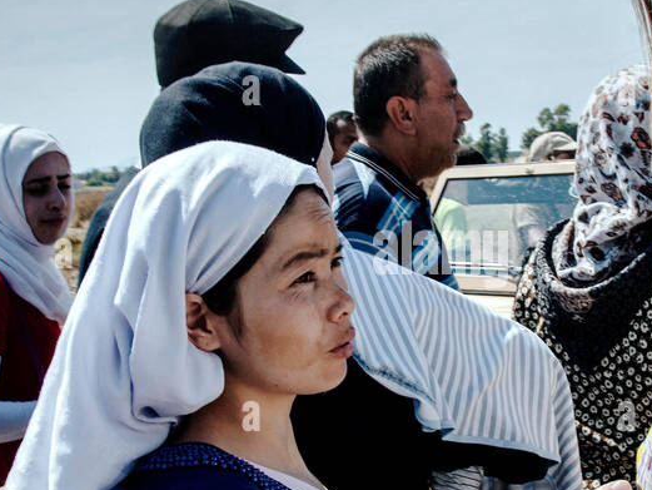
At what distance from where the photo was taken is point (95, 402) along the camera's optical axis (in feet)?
4.36

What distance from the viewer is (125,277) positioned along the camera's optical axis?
137cm

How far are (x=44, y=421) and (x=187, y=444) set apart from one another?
0.71ft

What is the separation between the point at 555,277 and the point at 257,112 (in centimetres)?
109

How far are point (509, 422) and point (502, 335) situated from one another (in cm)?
21

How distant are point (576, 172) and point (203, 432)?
1468mm

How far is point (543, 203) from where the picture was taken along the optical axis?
5950 mm

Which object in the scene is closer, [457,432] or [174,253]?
[174,253]

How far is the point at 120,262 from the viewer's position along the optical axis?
1.43m

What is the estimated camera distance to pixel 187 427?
1491 mm

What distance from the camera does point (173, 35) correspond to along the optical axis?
277cm

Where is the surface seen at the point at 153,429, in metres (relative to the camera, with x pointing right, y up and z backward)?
(-0.26, -0.28, -1.38)

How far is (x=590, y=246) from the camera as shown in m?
2.45

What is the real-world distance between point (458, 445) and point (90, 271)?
34.9 inches

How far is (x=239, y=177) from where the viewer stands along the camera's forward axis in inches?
56.7

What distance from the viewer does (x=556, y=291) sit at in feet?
8.16

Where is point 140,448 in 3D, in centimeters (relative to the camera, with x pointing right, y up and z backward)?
(-27, -30, -136)

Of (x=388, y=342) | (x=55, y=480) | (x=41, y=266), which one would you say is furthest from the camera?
(x=41, y=266)

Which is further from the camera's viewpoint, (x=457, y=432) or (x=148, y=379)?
(x=457, y=432)

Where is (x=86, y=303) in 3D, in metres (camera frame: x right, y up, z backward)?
(-0.36, -0.09, -1.40)

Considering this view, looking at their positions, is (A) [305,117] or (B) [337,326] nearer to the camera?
(B) [337,326]

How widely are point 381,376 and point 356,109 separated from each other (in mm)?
2312

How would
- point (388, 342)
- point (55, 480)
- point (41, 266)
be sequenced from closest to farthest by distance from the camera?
point (55, 480) < point (388, 342) < point (41, 266)
